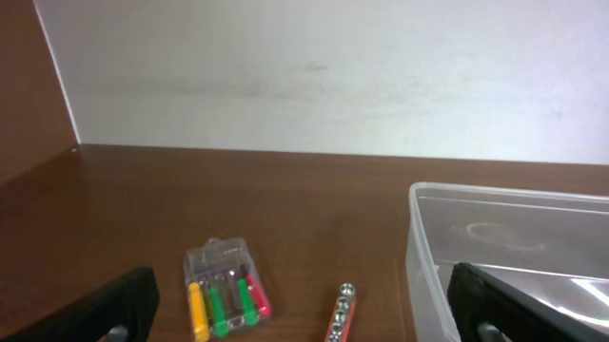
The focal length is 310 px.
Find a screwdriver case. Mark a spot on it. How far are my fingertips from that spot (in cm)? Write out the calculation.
Where the fingertips would meet: at (302, 281), depth ~ 9.5 cm
Screwdriver case: at (225, 287), depth ~ 32.3 cm
Forward = object depth - fingertip depth = 32.3 - 9.5 = 22.8 cm
Right of the fingertips ~ -8.3 cm
Down from the fingertips ~ 8.7 cm
Straight-line distance = sqrt(forward**2 + right**2 + down**2) = sqrt(22.8**2 + (-8.3)**2 + 8.7**2) = 25.8 cm
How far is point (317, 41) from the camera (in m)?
0.55
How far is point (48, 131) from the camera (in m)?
0.60
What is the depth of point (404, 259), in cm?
37.1
